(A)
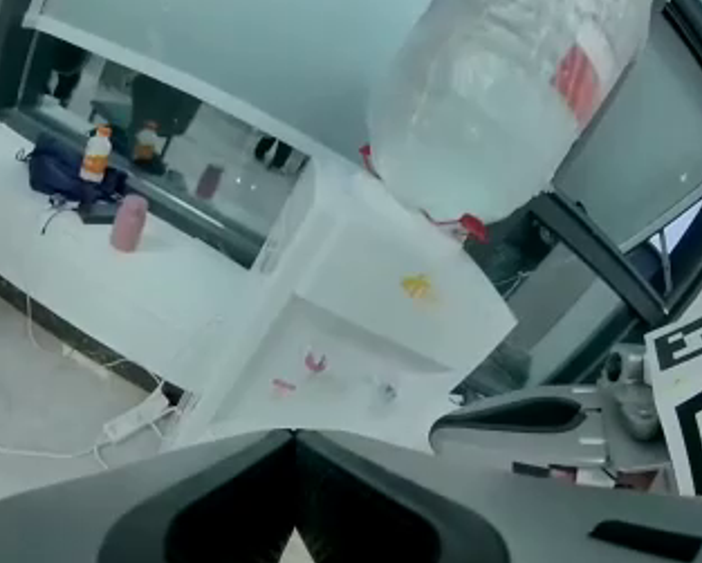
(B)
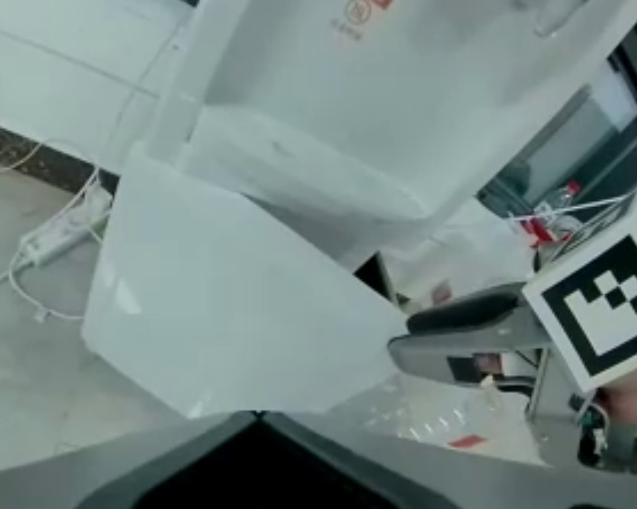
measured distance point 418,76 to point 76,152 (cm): 60.9
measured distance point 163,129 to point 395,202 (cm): 20.5
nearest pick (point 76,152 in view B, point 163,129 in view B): point 163,129 in view B
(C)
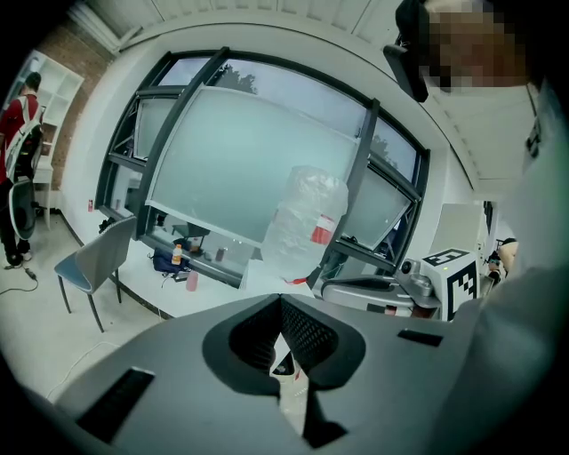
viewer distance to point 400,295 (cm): 11.1
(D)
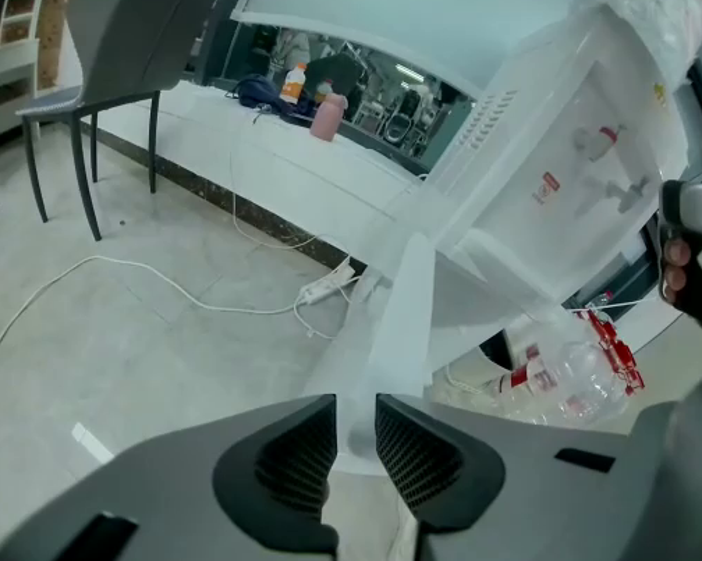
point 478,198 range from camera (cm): 23.3
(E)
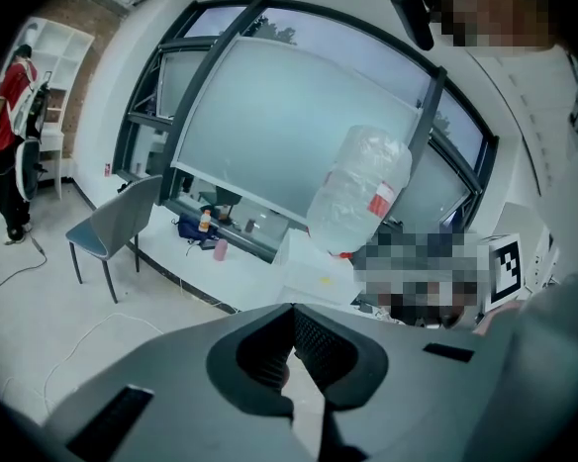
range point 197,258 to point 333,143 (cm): 118.4
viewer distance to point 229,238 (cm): 114.8
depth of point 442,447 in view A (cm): 19.1
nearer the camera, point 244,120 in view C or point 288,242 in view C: point 288,242 in view C
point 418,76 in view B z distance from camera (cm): 26.2
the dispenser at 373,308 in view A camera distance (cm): 37.2
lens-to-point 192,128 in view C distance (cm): 90.0
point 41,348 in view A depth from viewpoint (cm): 73.8
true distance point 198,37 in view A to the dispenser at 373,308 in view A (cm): 94.3
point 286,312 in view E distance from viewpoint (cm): 9.5
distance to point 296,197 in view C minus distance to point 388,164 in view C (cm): -52.5
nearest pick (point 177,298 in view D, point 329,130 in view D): point 177,298 in view D
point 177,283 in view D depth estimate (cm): 49.8
